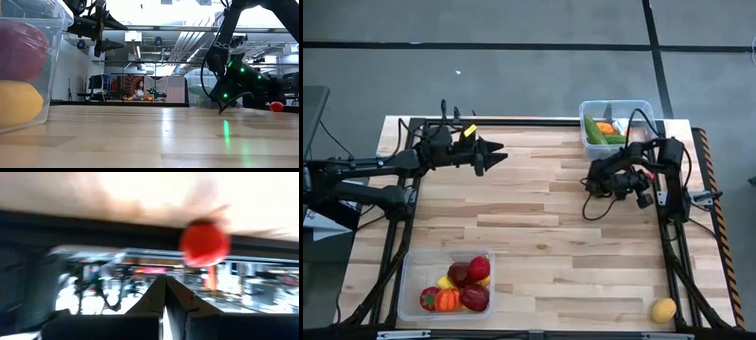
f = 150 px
Operator: Report the depth value at pixel (51, 313). Use mm.
Robot: 120 mm.
Operator: Report the depth value at pixel (239, 226). Use mm.
Robot: 125 mm.
Operator: Report the depth value at the tomato located at (204, 242). Use mm.
Robot: 112 mm.
Operator: Report the depth value at pixel (18, 289). Use mm.
Robot: 97 mm.
Operator: Report the depth value at pixel (3, 227). Use mm.
Robot: 104 mm.
